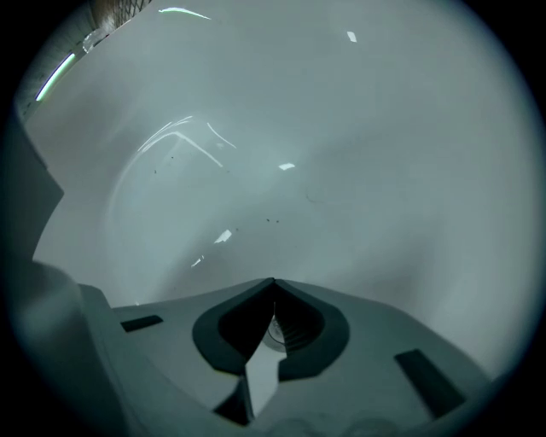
The 3D distance between the spot at (258, 136) and the spot at (309, 213) comes to 15 cm.
Of the spot at (239, 125) and the spot at (299, 230), the more remote from the camera is the spot at (239, 125).
Of the spot at (309, 213) and the spot at (258, 136), the one in front from the camera's view is the spot at (309, 213).
Between the spot at (287, 208) and the spot at (317, 270), the one closer to the camera is the spot at (317, 270).
Relative to the camera, the spot at (277, 210) sits at a depth of 17 cm.
